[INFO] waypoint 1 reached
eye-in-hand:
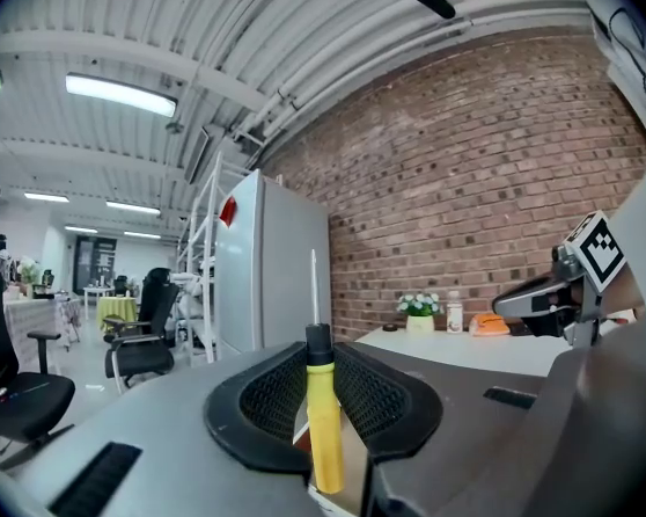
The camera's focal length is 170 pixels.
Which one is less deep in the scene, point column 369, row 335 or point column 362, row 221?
point column 369, row 335
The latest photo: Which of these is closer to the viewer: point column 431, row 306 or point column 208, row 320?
point column 431, row 306
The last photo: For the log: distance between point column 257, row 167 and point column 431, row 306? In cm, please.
242.9
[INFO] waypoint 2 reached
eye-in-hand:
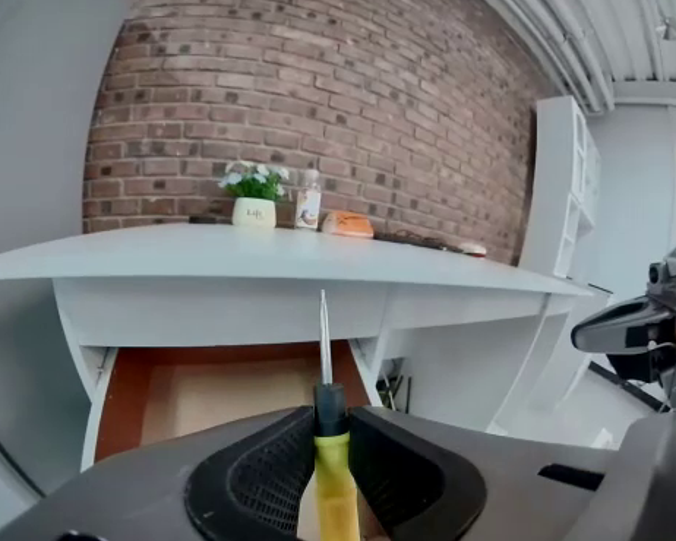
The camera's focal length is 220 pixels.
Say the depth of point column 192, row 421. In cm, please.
21.2
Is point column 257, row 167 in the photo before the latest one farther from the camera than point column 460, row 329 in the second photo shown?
Yes.
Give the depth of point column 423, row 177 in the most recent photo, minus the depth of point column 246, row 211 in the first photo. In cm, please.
13.7
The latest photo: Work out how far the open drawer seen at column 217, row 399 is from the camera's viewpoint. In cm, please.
24.8
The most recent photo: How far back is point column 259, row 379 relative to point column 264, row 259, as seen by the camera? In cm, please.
17.8
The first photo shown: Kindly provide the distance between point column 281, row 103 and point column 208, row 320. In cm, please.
192.3
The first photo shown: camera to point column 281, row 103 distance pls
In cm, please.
131.0
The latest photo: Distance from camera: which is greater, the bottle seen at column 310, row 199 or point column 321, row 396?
bottle seen at column 310, row 199
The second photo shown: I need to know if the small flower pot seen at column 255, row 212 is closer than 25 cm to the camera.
No.
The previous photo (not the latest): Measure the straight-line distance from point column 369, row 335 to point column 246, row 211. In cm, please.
81.2
